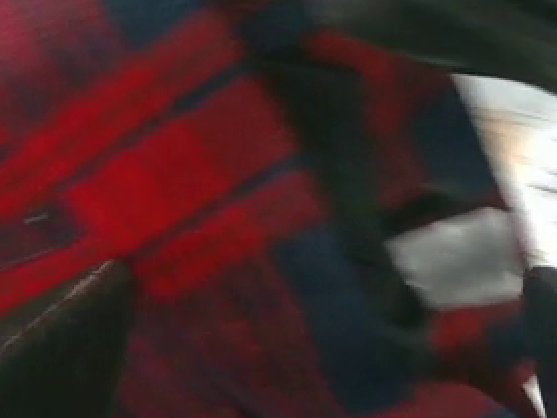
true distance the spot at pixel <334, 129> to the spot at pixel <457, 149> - 4.9 centimetres
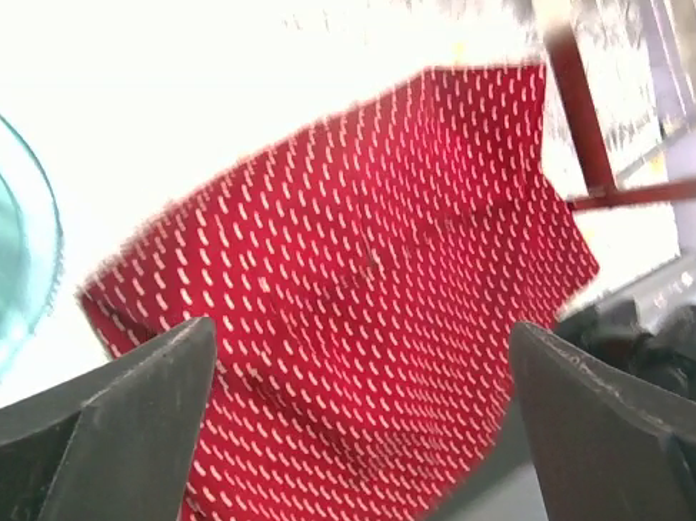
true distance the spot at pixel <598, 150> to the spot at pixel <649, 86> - 26.0 centimetres
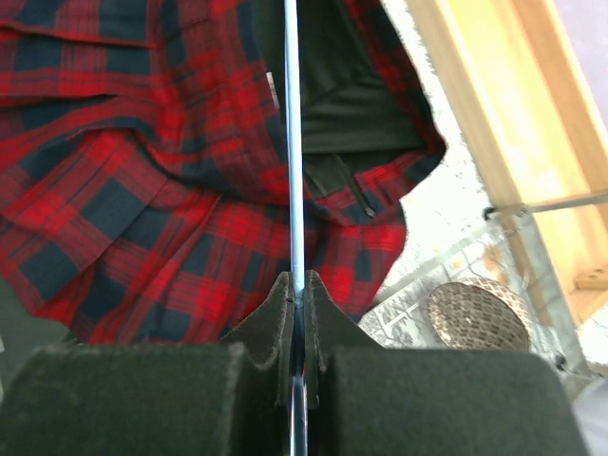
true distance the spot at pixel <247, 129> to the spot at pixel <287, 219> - 12.2 centimetres
